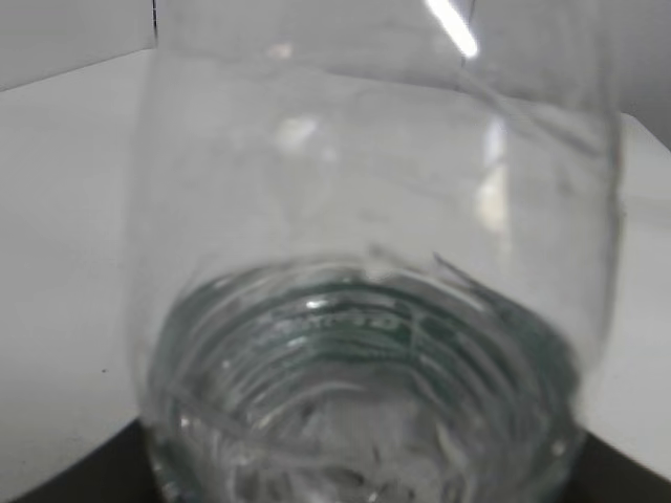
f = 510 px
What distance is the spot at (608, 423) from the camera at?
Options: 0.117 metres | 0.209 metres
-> 0.209 metres
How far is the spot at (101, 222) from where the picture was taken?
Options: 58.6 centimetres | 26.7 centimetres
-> 26.7 centimetres
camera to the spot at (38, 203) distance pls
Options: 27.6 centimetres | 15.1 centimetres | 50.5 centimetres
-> 27.6 centimetres
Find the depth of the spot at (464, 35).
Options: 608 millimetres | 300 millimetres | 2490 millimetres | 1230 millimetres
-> 608 millimetres
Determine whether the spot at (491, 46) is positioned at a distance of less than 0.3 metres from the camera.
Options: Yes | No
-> No
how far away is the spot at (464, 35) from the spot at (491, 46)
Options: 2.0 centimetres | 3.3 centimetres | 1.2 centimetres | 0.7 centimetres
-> 3.3 centimetres
